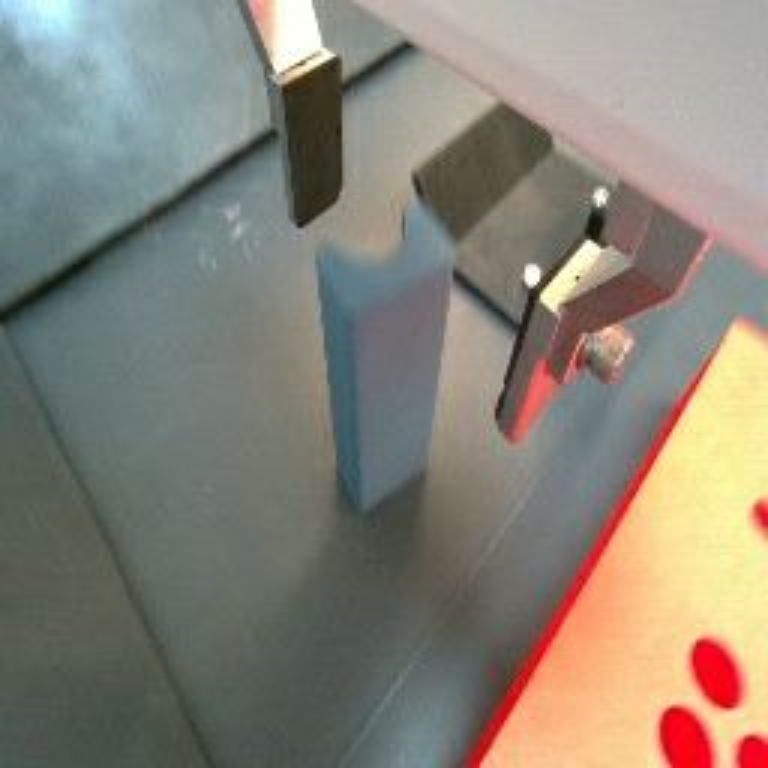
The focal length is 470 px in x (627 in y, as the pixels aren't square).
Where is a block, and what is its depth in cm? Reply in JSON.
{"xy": [382, 322], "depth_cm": 14.1}
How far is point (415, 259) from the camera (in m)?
0.142
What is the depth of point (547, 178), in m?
0.309
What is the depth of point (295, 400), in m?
0.240
